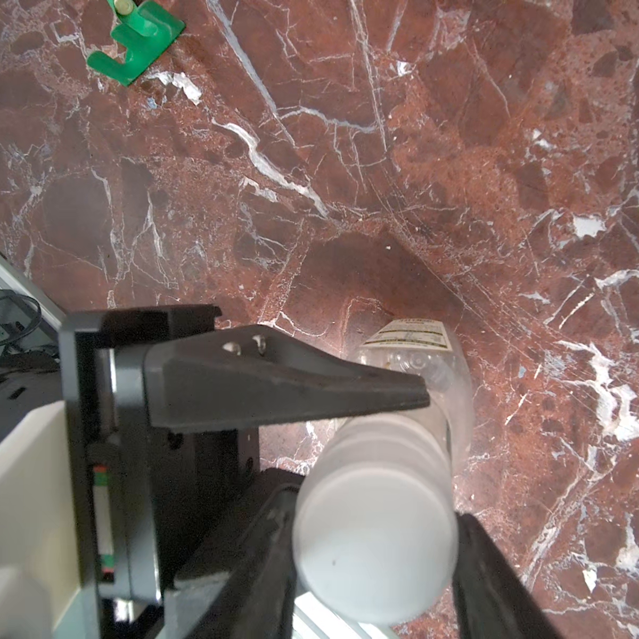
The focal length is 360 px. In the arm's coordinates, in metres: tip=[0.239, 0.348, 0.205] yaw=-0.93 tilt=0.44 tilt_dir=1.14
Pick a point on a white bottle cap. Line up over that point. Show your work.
White bottle cap: pixel (370, 531)
Spot straight below the gripper: (373, 527)
Error right in the image ≈ 0.001 m
Error up in the image ≈ 0.007 m
Image right, in the arm's axes = (cos(yaw), sin(yaw)) = (cos(-0.93), sin(-0.93)) = (0.598, -0.802)
Image up, in the arm's axes = (-sin(yaw), cos(yaw)) = (0.802, 0.598)
Move = error right × image right + error up × image up = 0.001 × (0.598, -0.802) + 0.007 × (0.802, 0.598) = (0.006, 0.003) m
New position = tip + move = (0.239, 0.348) + (0.006, 0.003) = (0.245, 0.351) m
Distance to move = √(0.006² + 0.003²) = 0.007 m
Lined up before moving (within 0.02 m)? 0.007 < 0.02, so yes
